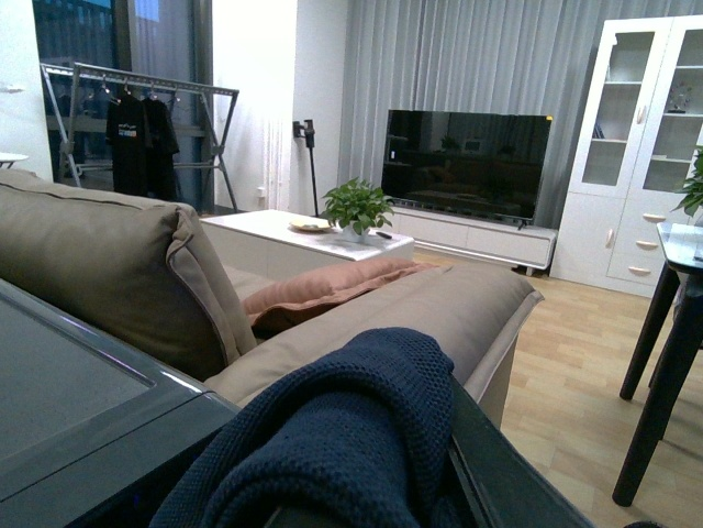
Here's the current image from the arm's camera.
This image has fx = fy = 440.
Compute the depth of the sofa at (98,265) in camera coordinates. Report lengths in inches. The depth is 23.4 inches.
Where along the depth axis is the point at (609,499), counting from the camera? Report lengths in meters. 1.573 meters, roughly.
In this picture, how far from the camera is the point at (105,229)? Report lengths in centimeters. Looks like 59.8 centimeters.
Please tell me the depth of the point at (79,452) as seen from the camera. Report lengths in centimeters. I'd say 21.1 centimeters.
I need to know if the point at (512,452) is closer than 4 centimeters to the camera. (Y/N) N.
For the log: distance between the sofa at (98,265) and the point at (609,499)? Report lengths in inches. That's roughly 71.5 inches.
